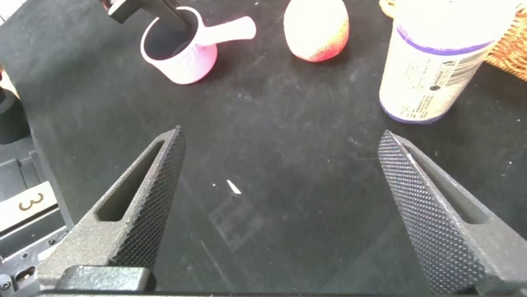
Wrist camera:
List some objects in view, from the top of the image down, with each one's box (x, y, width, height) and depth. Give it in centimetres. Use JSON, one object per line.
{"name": "red and yellow apple", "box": [284, 0, 65, 62], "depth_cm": 27.2}
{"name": "white plastic canister", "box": [380, 0, 136, 124], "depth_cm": 16.8}
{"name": "pink cup with handle", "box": [141, 7, 115, 77], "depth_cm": 31.7}

